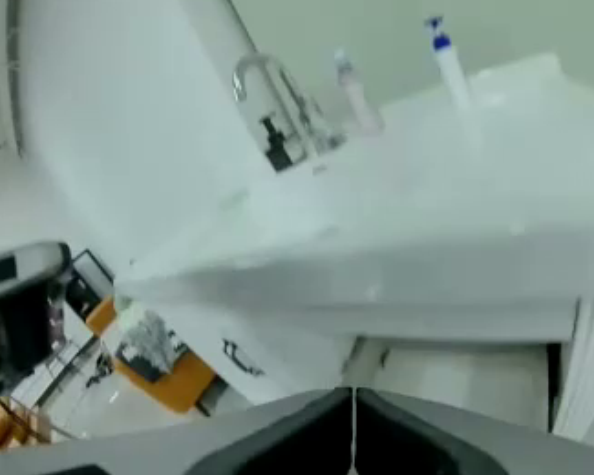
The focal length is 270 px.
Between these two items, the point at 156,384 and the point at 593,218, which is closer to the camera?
the point at 593,218

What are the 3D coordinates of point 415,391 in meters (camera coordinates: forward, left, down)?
(0.314, -0.153, 0.210)

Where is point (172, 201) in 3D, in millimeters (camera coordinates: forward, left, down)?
(1356, 615, -176)

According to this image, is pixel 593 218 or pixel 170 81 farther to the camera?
pixel 170 81

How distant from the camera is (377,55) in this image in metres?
0.664

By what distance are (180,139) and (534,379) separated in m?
1.215

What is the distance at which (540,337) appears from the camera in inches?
6.23

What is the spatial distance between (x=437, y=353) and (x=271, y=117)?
63.6 centimetres

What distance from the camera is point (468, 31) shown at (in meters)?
0.503

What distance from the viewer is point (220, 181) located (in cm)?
104.7

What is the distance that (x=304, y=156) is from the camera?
70.6cm

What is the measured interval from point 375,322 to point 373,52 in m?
0.736

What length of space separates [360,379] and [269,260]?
10.27 inches

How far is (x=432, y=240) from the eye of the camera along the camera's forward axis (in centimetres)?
13.4

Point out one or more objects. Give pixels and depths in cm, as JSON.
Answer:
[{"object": "drawer", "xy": [465, 377], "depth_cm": 28.4}]

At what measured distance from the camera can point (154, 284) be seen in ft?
1.478

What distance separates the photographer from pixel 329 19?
66.8 cm

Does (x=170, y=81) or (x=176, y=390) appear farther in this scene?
(x=176, y=390)
